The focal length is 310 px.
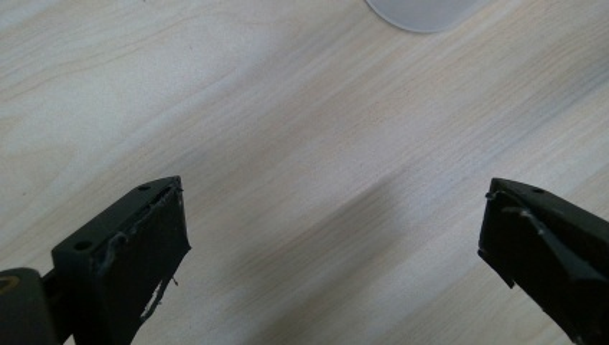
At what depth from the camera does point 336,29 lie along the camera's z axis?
13.4cm

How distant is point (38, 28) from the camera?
124 mm

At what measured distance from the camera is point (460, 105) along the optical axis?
137 mm

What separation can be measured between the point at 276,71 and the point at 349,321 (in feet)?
0.353

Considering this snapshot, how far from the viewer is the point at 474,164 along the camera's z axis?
0.445 ft

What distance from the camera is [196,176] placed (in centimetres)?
12.6

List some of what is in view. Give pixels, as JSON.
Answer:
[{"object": "clear box", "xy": [422, 12]}]

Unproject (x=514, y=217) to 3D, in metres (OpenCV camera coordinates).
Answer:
(0.053, 0.011, 0.077)

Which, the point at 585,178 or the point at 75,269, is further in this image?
the point at 585,178

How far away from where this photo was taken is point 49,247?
0.119 meters

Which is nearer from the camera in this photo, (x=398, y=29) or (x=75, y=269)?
(x=75, y=269)

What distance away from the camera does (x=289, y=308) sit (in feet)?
0.411

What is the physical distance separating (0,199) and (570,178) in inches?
9.33

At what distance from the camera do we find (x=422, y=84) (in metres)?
0.136

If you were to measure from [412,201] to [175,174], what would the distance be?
0.324 feet

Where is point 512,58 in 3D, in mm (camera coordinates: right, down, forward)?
(94, -52, 141)
